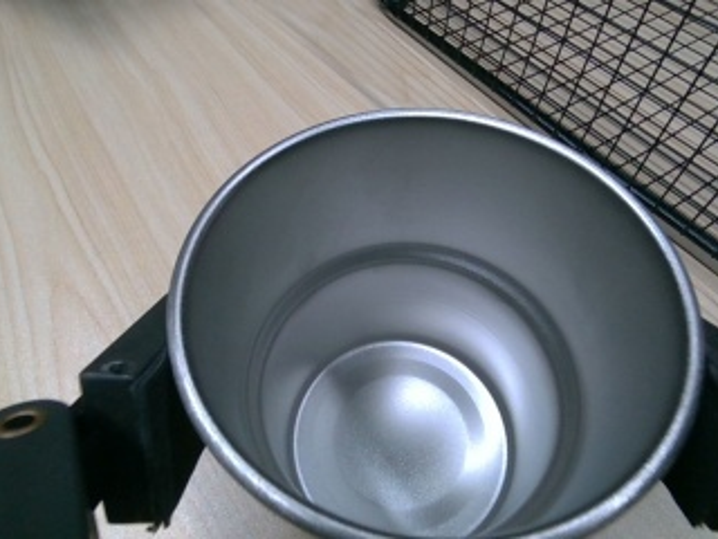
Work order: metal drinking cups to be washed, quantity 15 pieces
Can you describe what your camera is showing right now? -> I see a round, silver-grey metal cup from above, positioned between the black fingers of my gripper. Behind it is a light surface with a wood-grain pattern. Part of a black wire mesh object is visible in the upper right.
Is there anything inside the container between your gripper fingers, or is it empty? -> It is empty, with its bare bottom visible.
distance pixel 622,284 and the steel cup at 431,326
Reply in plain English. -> Taking depth into account, pixel 622,284 and the steel cup at 431,326 are 4.8 centimetres apart.
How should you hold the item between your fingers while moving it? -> Grip its sides firmly and keep it level.
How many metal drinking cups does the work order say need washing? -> The work order lists 15 pieces to be washed.
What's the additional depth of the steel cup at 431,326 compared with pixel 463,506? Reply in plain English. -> Compared with pixel 463,506, the steel cup at 431,326 is farther from the lens by 2.1 centimetres.
